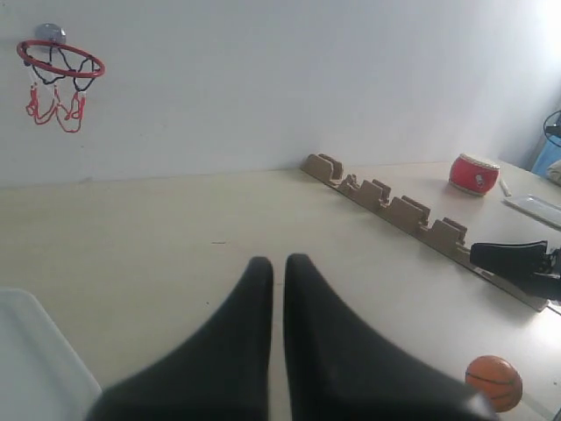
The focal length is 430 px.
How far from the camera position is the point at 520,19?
60.49 inches

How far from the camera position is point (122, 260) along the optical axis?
1.862ft

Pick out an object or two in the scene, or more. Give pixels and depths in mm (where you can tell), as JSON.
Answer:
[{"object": "red drum", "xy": [475, 172], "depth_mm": 1335}, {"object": "hoop", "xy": [60, 60]}, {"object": "orange ball", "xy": [493, 381]}, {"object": "tan notched rail", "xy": [394, 210], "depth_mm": 939}]

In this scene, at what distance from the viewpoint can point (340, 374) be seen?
0.202ft

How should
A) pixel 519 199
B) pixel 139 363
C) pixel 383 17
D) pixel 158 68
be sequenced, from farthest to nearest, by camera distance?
pixel 519 199, pixel 383 17, pixel 158 68, pixel 139 363

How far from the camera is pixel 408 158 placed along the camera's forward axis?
1.472 m

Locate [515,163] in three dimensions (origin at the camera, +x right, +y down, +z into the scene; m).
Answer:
(1.251, -0.144, 2.298)

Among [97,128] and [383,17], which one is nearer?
[97,128]

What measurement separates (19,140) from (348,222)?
59.2cm

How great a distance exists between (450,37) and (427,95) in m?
0.175

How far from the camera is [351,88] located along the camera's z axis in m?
1.095

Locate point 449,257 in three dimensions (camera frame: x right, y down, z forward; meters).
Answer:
(0.335, 0.131, 0.853)

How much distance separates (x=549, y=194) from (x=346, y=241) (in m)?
1.221

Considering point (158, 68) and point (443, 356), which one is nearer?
point (443, 356)

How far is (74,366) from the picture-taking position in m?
0.397

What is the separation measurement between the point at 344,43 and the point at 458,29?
509 mm

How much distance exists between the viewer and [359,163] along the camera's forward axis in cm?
128.2

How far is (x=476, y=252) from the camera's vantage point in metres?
0.485
